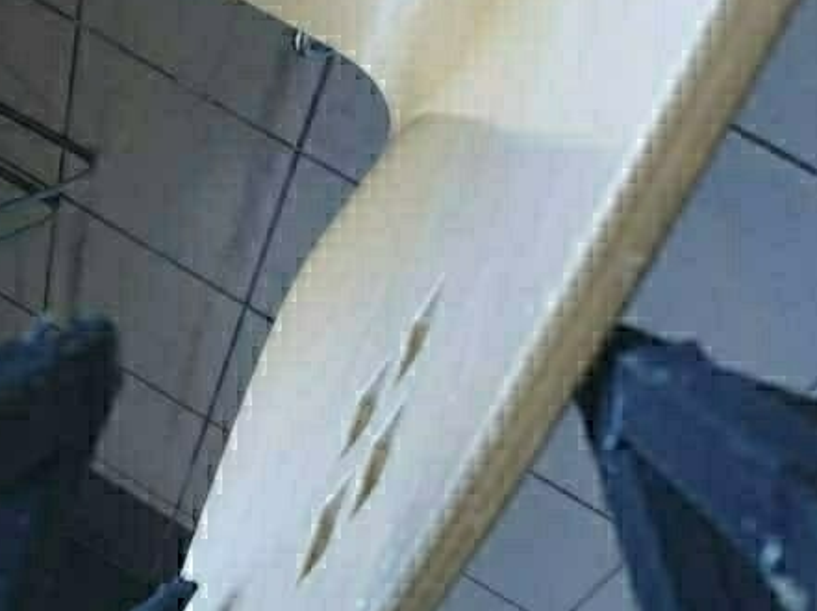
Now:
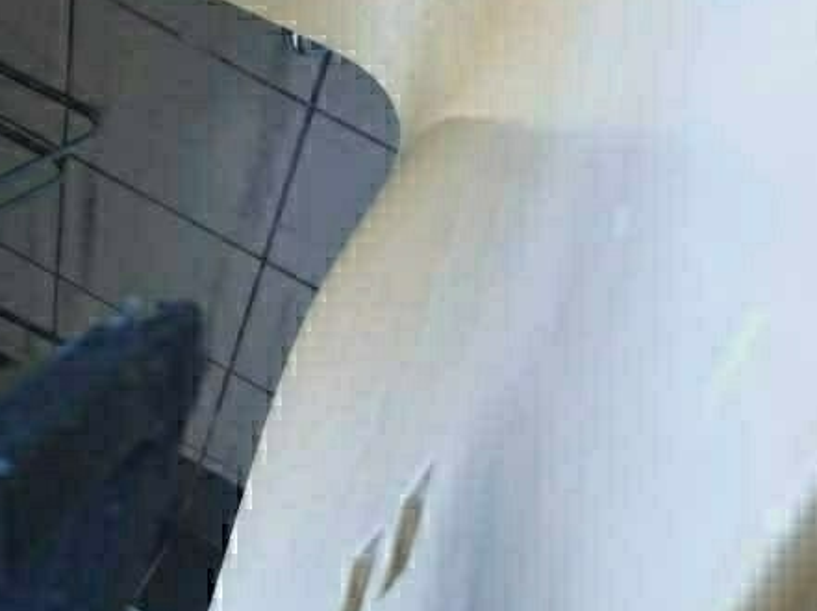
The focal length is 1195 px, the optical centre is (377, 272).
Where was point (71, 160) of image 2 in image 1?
[62, 200]
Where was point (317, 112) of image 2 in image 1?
[303, 156]
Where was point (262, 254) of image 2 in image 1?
[244, 299]
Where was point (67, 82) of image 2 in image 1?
[66, 126]
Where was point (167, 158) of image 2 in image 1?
[158, 201]
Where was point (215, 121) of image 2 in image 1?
[206, 164]
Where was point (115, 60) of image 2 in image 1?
[114, 103]
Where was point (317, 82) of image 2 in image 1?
[304, 127]
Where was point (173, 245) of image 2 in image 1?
[158, 289]
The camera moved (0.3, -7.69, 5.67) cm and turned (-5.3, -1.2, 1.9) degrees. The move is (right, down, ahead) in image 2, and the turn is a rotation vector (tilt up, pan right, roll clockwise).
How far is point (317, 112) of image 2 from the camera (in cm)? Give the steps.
Match in image 1: (303, 156)
Lens distortion: small
With the camera's turn undone = (303, 156) rotated by (5.3, 1.2, -1.9) degrees = (322, 45)
Disparity in y = 45 - 112 = -67 px
Pixels from centre = 45 - 272 = -227 px
Depth = (focal length × move down - pixels from centre × move ahead) / disparity = (1195 × (-7.69) - (-227) × 5.67) / (-67) = (-9189.55 - (-1287.09)) / (-67) = -7902.46 / (-67) = 117.9 cm
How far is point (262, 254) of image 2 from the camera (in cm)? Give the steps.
Match in image 1: (244, 299)
Lens distortion: small
With the camera's turn undone = (244, 299) rotated by (5.3, 1.2, -1.9) degrees = (268, 192)
Disparity in y = 192 - 254 = -62 px
Pixels from centre = 192 - 272 = -80 px
Depth = (focal length × move down - pixels from centre × move ahead) / disparity = (1195 × (-7.69) - (-80) × 5.67) / (-62) = (-9189.55 - (-453.6)) / (-62) = -8735.95 / (-62) = 140.9 cm
